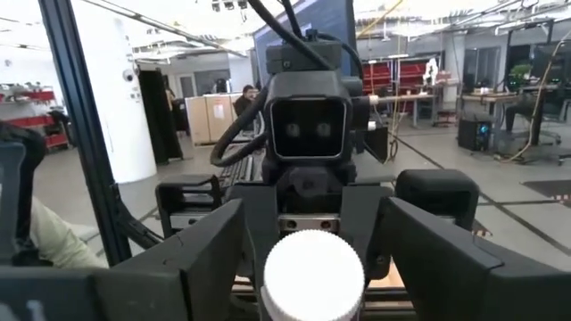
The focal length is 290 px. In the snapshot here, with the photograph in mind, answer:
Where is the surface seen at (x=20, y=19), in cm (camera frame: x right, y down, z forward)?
(-398.1, -211.8, 423.3)

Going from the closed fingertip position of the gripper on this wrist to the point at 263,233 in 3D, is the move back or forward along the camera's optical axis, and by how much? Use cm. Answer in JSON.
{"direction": "forward", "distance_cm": 4.2}

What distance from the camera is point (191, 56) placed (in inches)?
205.34

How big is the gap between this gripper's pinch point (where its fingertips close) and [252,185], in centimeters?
6.4

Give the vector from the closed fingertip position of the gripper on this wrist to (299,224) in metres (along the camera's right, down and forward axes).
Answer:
(-0.005, 0.017, 0.055)

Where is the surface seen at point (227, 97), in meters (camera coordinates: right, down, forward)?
(-1.114, -1.162, 5.172)

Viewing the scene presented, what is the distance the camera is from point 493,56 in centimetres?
479.9

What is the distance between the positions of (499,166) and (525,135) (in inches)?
35.40

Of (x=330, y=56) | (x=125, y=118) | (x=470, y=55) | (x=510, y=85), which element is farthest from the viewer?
(x=470, y=55)

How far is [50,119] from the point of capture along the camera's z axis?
4.782 meters

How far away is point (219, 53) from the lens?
5.270m

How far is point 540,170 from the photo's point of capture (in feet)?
11.787

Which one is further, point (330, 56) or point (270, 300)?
point (330, 56)

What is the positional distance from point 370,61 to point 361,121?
5.474 metres

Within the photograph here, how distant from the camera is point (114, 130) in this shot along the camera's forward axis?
3862 mm

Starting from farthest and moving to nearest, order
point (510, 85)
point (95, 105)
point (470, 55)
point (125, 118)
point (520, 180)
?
point (470, 55) → point (510, 85) → point (125, 118) → point (520, 180) → point (95, 105)

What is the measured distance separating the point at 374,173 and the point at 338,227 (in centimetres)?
82.9

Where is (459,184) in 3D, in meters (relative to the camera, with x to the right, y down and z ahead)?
(0.094, 0.012, 0.160)

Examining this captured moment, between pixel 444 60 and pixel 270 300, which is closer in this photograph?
pixel 270 300

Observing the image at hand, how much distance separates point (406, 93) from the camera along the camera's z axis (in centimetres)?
536.8

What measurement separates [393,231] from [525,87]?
5.468m

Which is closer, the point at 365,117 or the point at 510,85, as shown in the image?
the point at 365,117

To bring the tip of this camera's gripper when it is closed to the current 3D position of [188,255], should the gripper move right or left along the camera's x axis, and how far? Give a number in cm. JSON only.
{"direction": "left", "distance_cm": 3.3}

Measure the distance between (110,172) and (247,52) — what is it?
17.021 feet

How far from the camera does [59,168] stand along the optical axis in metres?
4.813

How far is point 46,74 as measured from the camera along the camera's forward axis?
4661mm

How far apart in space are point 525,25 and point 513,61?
56.1 centimetres
